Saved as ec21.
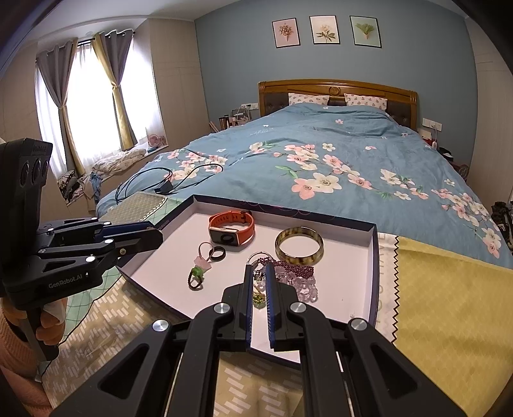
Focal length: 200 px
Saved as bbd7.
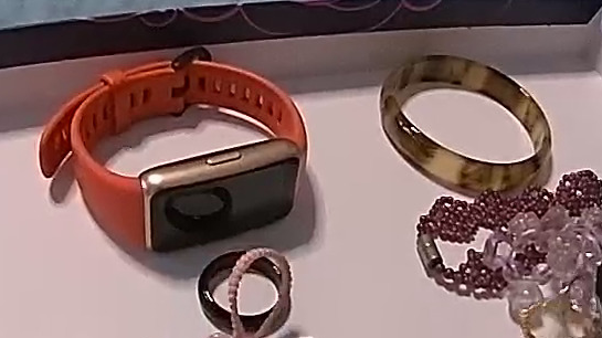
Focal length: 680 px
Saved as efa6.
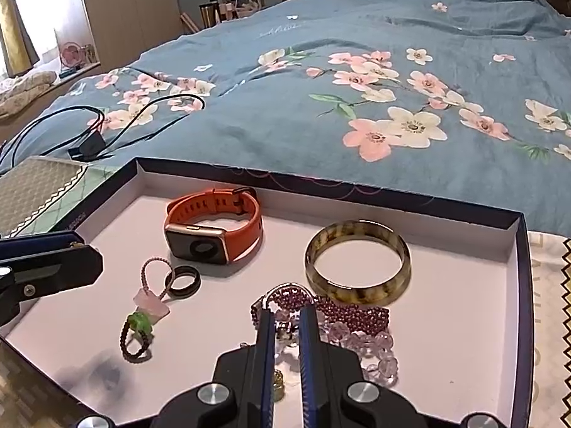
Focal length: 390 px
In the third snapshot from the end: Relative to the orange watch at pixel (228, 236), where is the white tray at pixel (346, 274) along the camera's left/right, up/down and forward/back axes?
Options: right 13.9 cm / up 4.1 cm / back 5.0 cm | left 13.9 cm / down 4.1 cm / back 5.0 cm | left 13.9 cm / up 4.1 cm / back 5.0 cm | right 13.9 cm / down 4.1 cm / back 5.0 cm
right 13.9 cm / down 4.1 cm / back 5.0 cm
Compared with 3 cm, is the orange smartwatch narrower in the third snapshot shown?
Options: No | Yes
No
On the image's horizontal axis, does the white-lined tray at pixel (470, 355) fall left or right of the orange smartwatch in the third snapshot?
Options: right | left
right
